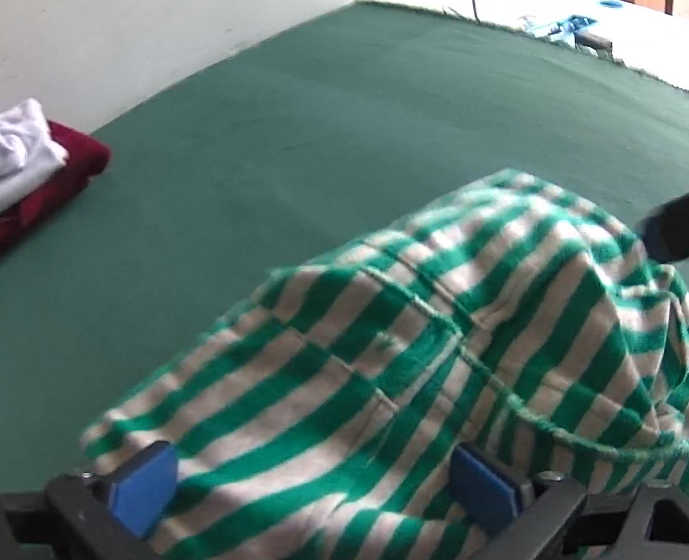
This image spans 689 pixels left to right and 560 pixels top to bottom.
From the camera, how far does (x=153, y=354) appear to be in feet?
0.79

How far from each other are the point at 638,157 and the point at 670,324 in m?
0.18

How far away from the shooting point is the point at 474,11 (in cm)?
86.1

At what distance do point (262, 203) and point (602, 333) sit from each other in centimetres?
23.2

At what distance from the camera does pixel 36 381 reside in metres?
0.24

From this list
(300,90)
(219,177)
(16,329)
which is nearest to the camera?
(16,329)

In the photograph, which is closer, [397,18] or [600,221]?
[600,221]

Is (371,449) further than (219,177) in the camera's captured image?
No

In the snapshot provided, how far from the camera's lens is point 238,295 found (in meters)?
0.26

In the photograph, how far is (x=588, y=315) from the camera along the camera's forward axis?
151mm

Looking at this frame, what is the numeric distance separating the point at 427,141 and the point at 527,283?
201 millimetres

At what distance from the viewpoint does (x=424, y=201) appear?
286 mm

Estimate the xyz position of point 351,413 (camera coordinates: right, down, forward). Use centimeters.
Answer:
(0.2, 4.2, 15.2)

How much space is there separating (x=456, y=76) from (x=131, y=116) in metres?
0.37

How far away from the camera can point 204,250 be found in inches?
11.64

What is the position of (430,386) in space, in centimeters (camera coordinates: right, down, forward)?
(2.8, 3.4, 15.3)

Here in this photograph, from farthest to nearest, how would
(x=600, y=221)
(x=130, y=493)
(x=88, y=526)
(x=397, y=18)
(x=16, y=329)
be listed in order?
(x=397, y=18)
(x=16, y=329)
(x=600, y=221)
(x=130, y=493)
(x=88, y=526)

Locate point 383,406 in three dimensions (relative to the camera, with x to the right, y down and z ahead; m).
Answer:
(0.013, 0.039, 0.151)

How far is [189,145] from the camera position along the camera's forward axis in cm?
41.9

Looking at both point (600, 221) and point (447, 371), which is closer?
point (447, 371)

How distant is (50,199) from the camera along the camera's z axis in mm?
389

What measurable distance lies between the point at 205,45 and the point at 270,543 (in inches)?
25.23

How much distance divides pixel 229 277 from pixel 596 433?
204 millimetres
